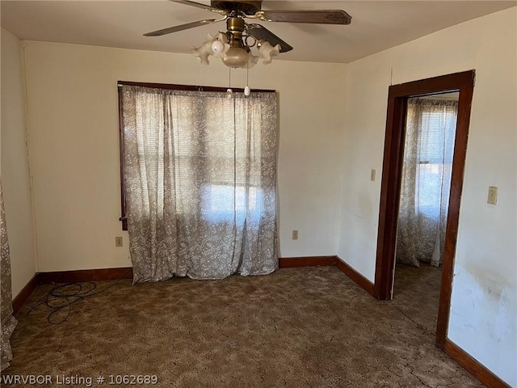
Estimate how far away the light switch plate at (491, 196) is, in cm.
217.8
